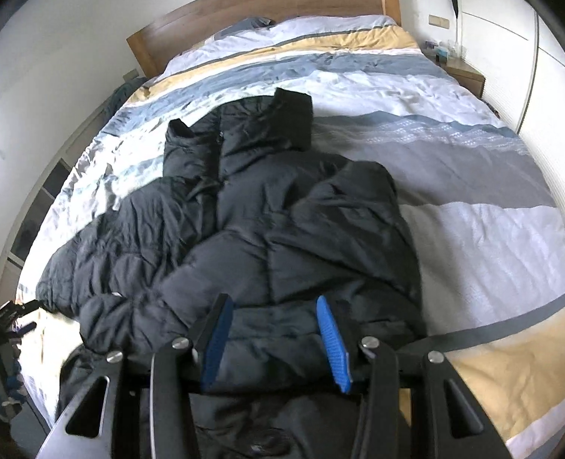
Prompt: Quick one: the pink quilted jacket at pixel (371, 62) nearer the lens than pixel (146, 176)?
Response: can't see any pink quilted jacket

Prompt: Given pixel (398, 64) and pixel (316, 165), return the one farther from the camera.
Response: pixel (398, 64)

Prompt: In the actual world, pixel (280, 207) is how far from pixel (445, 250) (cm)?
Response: around 22.4 cm

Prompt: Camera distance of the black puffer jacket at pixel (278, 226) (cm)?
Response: around 21.8 cm

